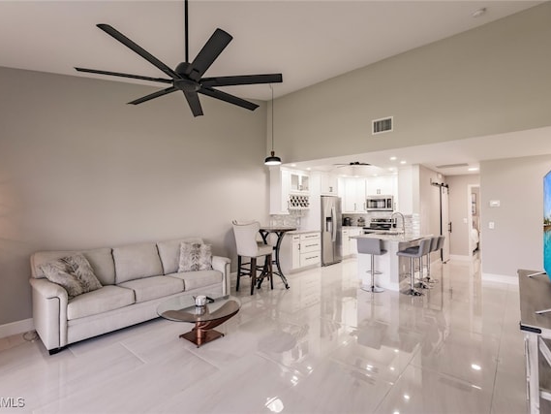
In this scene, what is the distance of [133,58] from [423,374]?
4690mm

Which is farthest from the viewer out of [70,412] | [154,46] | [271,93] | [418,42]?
[271,93]

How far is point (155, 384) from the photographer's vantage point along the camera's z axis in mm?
2373

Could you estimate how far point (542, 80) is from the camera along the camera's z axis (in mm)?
3479

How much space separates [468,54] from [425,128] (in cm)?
103

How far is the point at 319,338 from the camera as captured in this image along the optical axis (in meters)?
3.19

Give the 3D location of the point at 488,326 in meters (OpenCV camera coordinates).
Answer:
(2.59, 1.45, 3.56)

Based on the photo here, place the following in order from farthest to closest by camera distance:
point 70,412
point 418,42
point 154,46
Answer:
point 418,42
point 154,46
point 70,412

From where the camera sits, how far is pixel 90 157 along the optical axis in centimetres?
390

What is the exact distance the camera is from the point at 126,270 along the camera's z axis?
3.87 metres

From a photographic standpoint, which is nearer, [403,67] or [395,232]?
[403,67]

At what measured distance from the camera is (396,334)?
10.9 feet

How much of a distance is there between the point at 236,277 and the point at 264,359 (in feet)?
9.23

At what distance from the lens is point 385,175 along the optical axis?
7.90 meters

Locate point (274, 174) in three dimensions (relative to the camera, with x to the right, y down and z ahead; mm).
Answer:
(-30, -739, 6408)

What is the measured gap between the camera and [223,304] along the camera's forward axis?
10.7ft

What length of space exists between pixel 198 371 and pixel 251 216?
3.78 metres

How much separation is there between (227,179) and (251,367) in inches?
146

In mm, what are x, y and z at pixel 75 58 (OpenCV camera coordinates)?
(-2427, -1792, 3382)

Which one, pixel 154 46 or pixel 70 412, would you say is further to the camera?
pixel 154 46

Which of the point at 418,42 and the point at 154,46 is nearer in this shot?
the point at 154,46

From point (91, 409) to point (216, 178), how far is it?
395 cm

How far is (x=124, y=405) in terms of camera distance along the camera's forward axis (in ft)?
6.93
